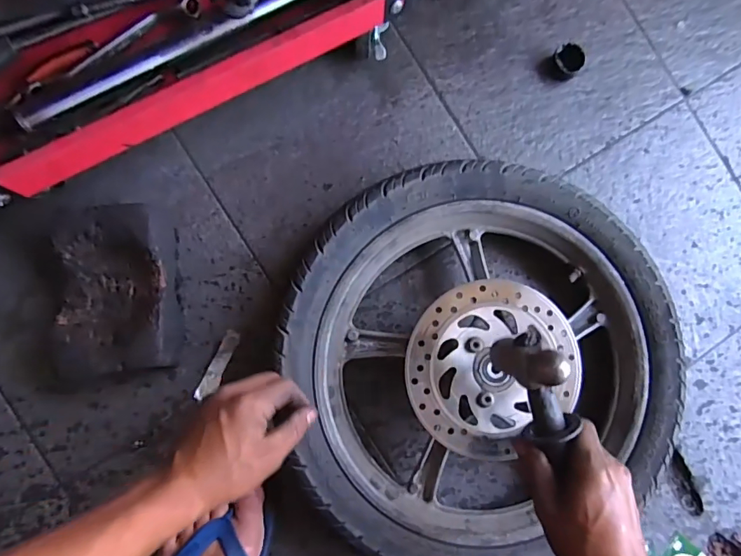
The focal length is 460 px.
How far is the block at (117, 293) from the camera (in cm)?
49.1
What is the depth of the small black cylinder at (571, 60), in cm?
59.8
